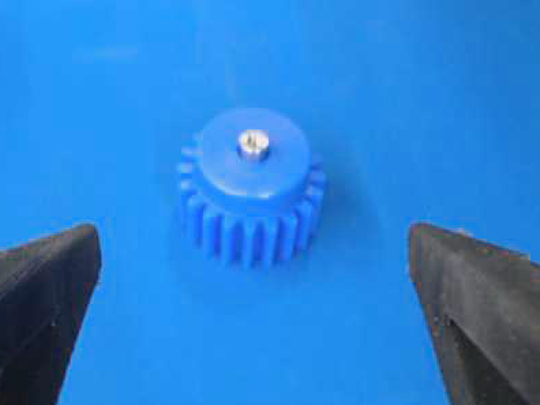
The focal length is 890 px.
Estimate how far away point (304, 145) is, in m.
0.38
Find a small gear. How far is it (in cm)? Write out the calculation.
Position in the image: (251, 180)
Opposite edges: (251, 109), (251, 265)
Span in pixels = 265 - 109 = 156 px
Actual span ~ 6.7 cm
Depth = focal length * actual span / span in pixels = 890 * 6.7 / 156 = 38.2 cm
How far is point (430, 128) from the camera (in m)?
0.44
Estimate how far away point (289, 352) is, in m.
0.36
